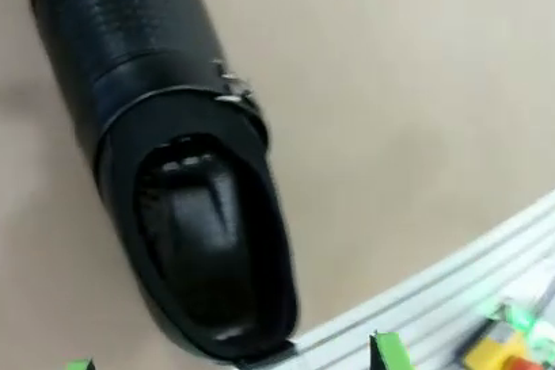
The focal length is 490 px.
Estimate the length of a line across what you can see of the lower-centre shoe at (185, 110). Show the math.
Real size ≈ 7.0 cm
Endpoints: (86, 152), (245, 86)
Size in pixels = √((245 - 86)² + (152 - 86)²) = 172 px
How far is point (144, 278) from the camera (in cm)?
18.7
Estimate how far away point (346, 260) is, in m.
0.322
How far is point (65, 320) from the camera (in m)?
0.267
